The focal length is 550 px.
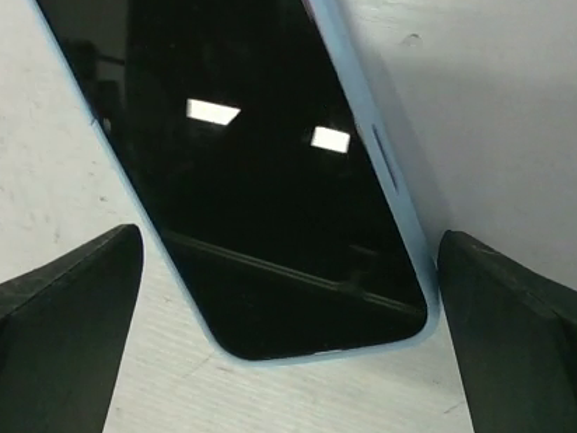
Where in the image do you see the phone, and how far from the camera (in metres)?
[207, 104], 0.142 metres

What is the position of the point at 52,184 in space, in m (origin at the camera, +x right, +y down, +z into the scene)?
(-0.078, -0.011, 0.183)

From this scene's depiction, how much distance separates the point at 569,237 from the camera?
138 mm

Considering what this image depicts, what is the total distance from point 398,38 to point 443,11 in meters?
0.012

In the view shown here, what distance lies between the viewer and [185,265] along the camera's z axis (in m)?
0.169

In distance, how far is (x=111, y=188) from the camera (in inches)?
6.93

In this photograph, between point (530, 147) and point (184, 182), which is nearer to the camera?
point (530, 147)

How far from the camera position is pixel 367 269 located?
0.487 ft

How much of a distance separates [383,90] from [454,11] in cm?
2.5

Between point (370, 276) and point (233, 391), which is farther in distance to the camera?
point (233, 391)

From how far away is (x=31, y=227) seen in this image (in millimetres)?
195

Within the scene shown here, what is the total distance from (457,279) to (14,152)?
0.144 metres

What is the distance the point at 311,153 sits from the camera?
14.0 centimetres

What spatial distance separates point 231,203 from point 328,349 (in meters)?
0.052

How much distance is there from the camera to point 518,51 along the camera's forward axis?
0.121 metres

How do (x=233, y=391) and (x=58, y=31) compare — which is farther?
(x=233, y=391)

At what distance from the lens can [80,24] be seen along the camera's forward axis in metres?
0.143

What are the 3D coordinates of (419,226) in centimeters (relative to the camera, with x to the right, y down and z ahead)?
(3.5, 0.3, 14.7)
